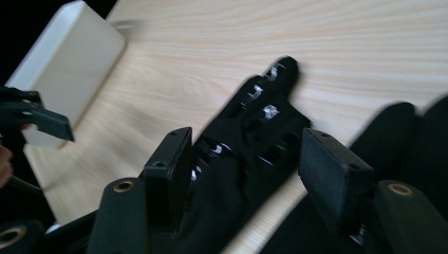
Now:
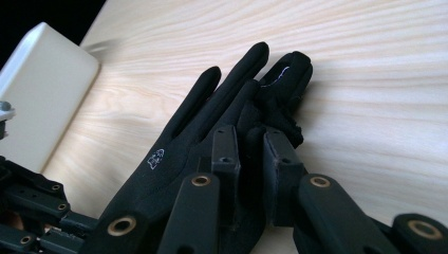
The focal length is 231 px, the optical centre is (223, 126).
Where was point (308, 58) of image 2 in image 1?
[294, 65]
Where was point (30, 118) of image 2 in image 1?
[67, 84]
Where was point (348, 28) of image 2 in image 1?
[329, 44]
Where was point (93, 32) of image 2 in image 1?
[120, 8]
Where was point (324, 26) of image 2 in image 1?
[314, 40]
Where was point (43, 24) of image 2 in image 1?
[82, 3]
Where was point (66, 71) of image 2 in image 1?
[98, 46]
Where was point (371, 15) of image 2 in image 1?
[347, 36]
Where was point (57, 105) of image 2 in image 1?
[89, 75]
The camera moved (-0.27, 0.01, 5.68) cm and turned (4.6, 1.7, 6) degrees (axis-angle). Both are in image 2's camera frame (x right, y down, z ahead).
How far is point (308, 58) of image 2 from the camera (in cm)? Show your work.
Same point in image 1: (294, 65)
Lens distortion: small
Corrected for the turn = (294, 65) rotated by (-4.6, -1.7, -6) degrees = (280, 78)
Shift in x = 280 - 308 = -28 px
Pixels from centre = 280 - 223 = 57 px
Depth = (focal length × move right - pixels from centre × move ahead) / shift = (231 × (-0.27) - 57 × 5.68) / (-28) = (-62.37 - 323.76) / (-28) = -386.13 / (-28) = 13.8 cm
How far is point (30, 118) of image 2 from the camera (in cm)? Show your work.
Same point in image 1: (67, 84)
Lens distortion: small
Corrected for the turn = (67, 84) rotated by (-4.6, -1.7, -6) degrees = (56, 119)
Shift in x = 56 - 30 = 26 px
Pixels from centre = 56 - 223 = -167 px
Depth = (focal length × move right - pixels from centre × move ahead) / shift = (231 × (-0.27) - (-167) × 5.68) / 26 = (-62.37 - (-948.56)) / 26 = 886.19 / 26 = 34.1 cm
